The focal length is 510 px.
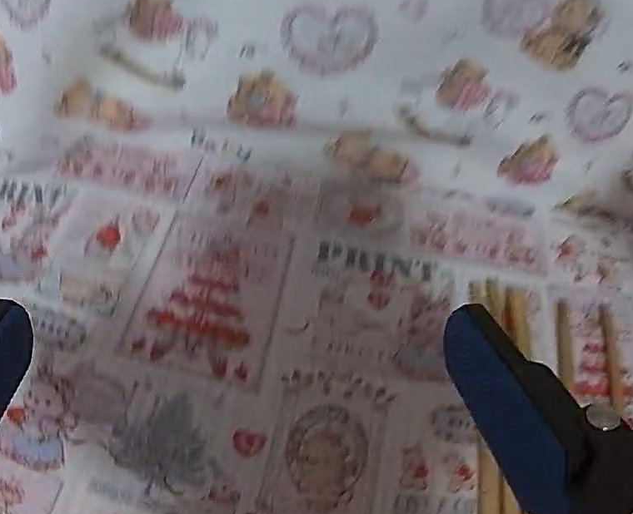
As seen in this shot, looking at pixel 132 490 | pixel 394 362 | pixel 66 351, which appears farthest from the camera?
pixel 394 362

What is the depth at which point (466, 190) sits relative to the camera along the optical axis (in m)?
0.252

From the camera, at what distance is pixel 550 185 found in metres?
0.246

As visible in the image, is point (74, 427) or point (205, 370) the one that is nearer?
point (74, 427)

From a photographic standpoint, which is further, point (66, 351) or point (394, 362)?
point (394, 362)

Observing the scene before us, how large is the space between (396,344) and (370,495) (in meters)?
0.061

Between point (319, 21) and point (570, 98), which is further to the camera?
point (570, 98)

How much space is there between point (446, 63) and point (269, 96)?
0.251 ft

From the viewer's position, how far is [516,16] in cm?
17.2

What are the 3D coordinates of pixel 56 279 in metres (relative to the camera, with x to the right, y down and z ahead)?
(-0.105, 0.013, 0.191)

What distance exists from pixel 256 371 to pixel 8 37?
0.180 m

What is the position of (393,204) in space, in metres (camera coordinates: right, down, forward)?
(0.037, -0.025, 0.245)

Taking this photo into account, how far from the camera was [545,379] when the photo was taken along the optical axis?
89 mm

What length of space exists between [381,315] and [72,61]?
172 mm

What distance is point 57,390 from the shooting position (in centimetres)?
16.4

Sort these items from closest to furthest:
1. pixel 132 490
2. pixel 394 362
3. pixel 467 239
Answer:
pixel 132 490 → pixel 394 362 → pixel 467 239

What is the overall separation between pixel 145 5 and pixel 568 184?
22.2 centimetres

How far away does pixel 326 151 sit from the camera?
23.8 centimetres

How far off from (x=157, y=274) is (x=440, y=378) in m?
0.120

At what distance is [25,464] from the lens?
14.5 centimetres

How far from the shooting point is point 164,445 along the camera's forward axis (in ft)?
0.528

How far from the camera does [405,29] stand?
7.10 inches

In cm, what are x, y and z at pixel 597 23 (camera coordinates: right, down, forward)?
(11.9, -8.7, 17.0)
